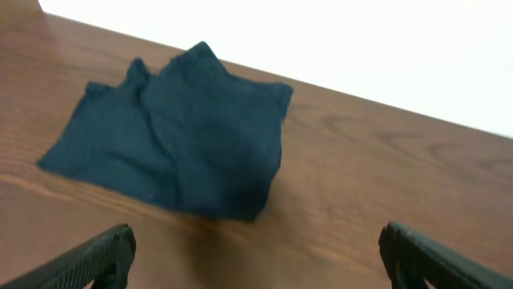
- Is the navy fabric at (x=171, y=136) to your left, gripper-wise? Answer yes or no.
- Yes.
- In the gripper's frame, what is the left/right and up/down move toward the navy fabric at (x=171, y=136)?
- Left: 11.5cm / down: 6.9cm.
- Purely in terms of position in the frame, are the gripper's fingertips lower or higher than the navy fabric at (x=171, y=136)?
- Lower.
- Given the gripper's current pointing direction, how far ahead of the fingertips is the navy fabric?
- Approx. 24.4cm.
